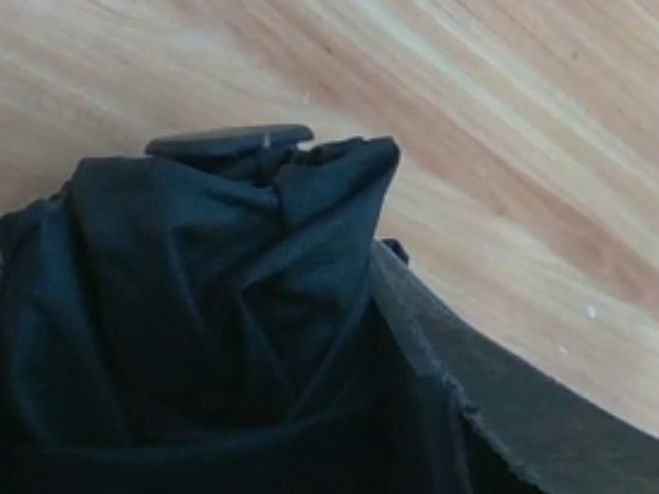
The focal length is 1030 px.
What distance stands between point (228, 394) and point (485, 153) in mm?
141

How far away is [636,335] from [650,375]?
13 mm

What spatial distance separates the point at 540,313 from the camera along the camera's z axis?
0.251 m

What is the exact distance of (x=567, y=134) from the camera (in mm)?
265

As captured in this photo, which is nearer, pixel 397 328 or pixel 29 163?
pixel 397 328

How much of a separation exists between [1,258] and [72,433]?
29 millimetres

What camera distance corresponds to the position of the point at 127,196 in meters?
0.108

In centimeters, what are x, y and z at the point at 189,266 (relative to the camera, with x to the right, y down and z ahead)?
(-1.5, 0.2, 10.7)

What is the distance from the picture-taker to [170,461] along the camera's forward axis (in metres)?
0.104

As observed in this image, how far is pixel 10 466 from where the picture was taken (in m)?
0.108

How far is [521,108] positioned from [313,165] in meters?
0.142

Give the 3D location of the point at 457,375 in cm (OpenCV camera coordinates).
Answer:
(1.1, 1.1, 9.8)

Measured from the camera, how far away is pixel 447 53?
22.9cm

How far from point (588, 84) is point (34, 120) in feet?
0.547

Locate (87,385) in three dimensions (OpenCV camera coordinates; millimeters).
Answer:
(-26, 14, 108)

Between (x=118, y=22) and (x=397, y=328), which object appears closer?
(x=397, y=328)

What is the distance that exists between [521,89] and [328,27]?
2.65 inches

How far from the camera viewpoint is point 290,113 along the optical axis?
192 mm

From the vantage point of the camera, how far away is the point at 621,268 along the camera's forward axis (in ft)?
0.925

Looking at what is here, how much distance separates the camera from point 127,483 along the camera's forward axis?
4.10 inches
